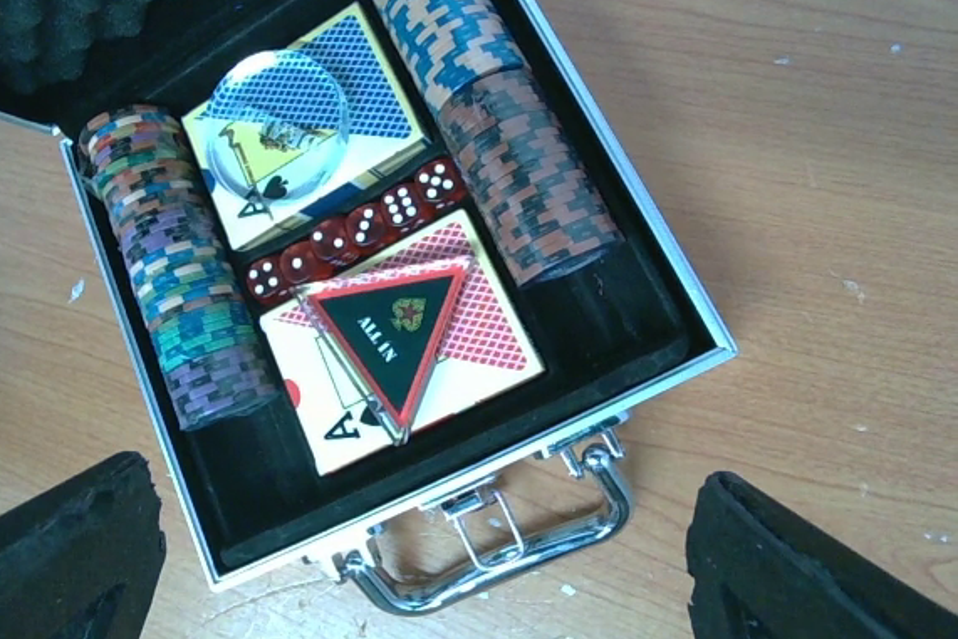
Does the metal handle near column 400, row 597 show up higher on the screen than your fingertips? No.
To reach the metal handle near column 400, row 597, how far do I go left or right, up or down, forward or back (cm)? 1.0 centimeters to the left, 14.6 centimeters down and 8.7 centimeters forward.
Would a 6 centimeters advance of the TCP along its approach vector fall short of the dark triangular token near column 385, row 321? Yes.
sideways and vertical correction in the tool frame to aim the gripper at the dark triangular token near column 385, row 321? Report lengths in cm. 1.6 centimeters to the left and 5.3 centimeters down.
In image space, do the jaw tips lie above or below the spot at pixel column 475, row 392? Below.
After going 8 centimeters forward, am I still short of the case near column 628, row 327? Yes.
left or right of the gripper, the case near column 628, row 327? Right.
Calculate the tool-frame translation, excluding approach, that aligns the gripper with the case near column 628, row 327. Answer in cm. 7.0 centimeters to the right and 5.4 centimeters down.
